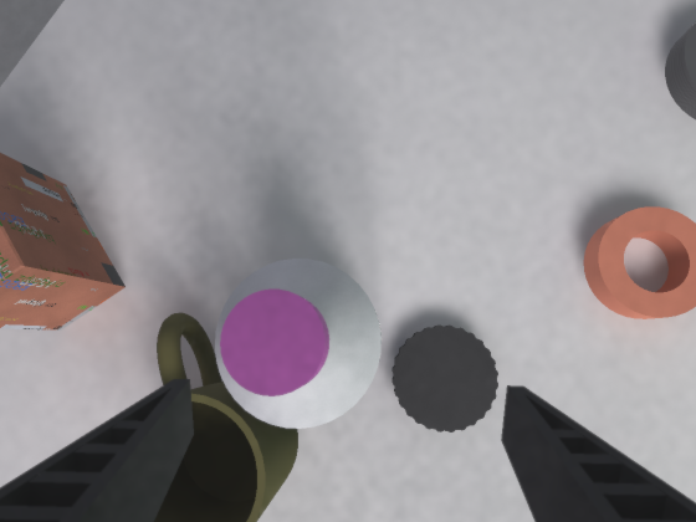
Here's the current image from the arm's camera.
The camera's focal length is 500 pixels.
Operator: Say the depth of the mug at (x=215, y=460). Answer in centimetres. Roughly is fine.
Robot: 27 centimetres
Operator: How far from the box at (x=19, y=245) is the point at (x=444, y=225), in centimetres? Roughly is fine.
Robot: 21 centimetres
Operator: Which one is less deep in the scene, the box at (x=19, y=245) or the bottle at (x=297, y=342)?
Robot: the bottle
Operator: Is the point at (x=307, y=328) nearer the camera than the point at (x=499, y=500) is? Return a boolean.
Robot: true
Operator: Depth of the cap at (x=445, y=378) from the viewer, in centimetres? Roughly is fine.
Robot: 26 centimetres
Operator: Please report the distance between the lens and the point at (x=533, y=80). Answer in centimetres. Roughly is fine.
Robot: 29 centimetres
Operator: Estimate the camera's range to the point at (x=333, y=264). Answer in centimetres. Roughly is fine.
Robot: 28 centimetres
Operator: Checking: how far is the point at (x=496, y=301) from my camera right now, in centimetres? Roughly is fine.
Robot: 27 centimetres
